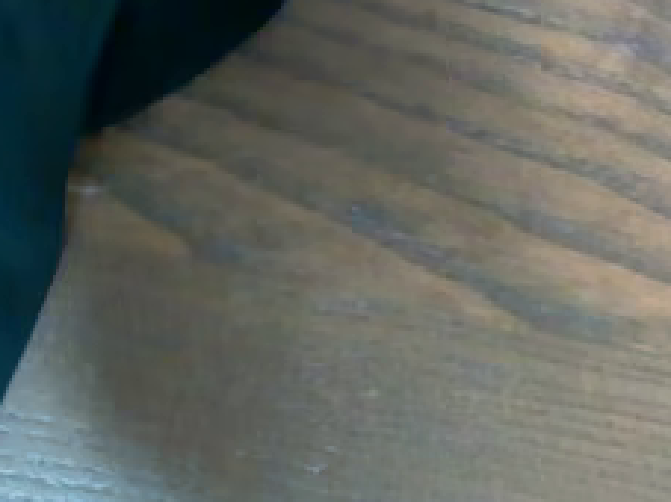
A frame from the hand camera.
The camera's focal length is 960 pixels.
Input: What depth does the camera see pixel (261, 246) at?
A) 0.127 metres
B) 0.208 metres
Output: B
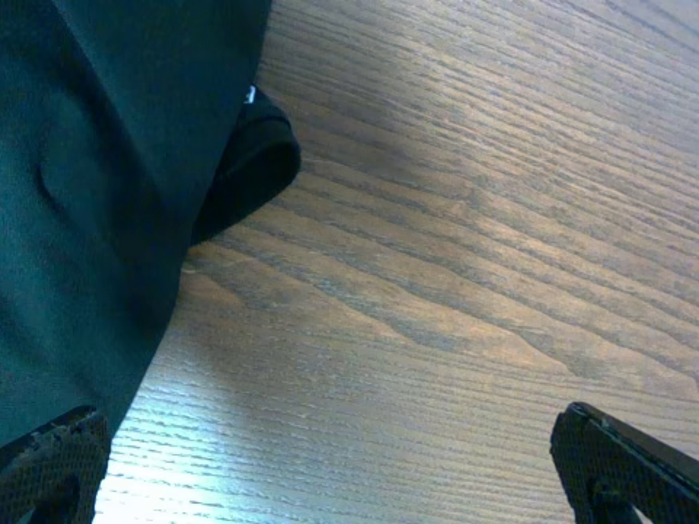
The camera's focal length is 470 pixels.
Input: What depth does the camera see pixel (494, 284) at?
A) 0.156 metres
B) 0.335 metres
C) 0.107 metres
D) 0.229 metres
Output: D
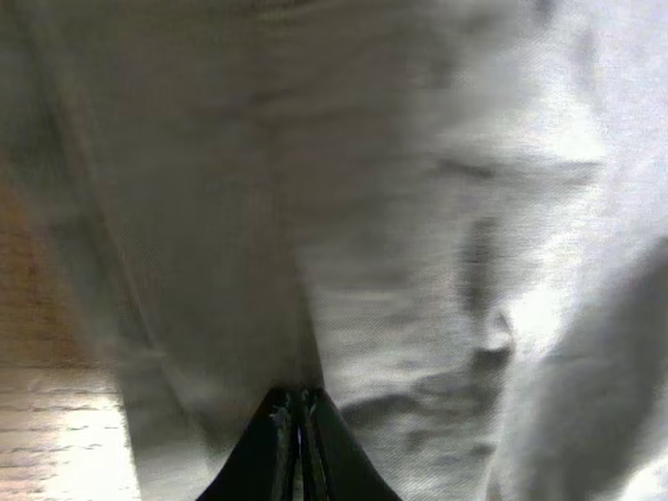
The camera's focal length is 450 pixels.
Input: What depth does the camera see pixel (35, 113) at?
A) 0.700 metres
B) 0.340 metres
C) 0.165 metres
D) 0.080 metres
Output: D
